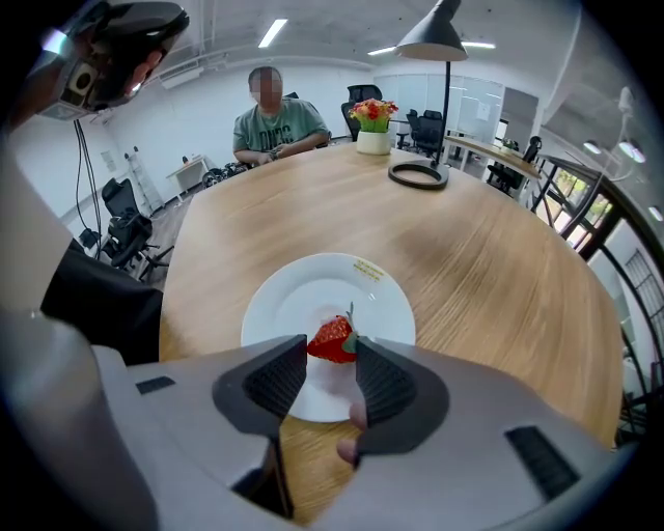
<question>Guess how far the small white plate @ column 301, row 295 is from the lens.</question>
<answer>0.153 m</answer>
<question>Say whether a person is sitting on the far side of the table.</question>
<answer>Yes, someone is.</answer>
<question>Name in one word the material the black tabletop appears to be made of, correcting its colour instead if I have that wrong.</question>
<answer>Brown</answer>
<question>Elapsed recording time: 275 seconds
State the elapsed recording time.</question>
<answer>The elapsed recording time is 275 seconds.</answer>
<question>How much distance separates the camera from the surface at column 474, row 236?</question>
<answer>0.189 m</answer>
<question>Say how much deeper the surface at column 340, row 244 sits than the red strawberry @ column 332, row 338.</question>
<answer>0.092 m</answer>
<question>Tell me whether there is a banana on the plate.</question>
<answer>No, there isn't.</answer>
